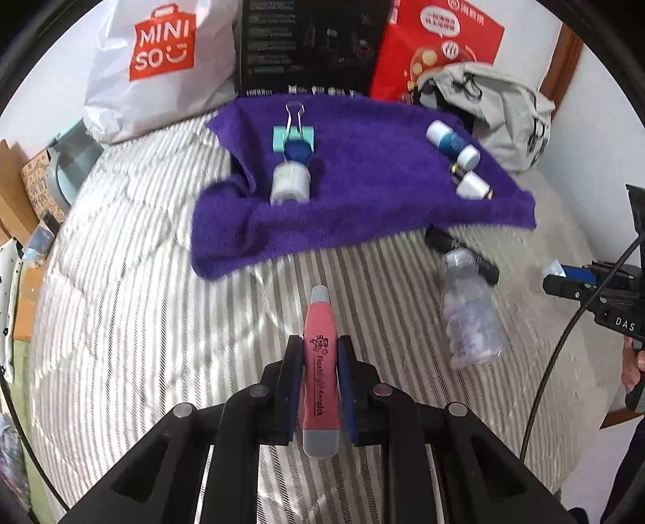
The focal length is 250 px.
**How far apart are the purple towel at <363, 202> and the pink flashlight earpick at <321, 363> in real space, point to point? Measure in cm.**
approximately 10.5 centimeters

**How far apart are the spot at pixel <426, 170> and the white-and-blue bottle at <291, 177> in real space, point to point? Measure in cm.**
approximately 17.2 centimeters

**How far apart are the spot at pixel <131, 136> and the spot at pixel <158, 200> in real space, point to point? Measure in cm.**
approximately 18.4 centimeters

**How far apart are the spot at pixel <342, 471> and the spot at pixel <236, 337> in real space, point to point? Measure in cm.**
approximately 10.1 centimeters

**How far apart are the spot at pixel <367, 233> and the spot at pixel <386, 286> in real space, point to point? Measure in cm.**
approximately 4.2 centimeters

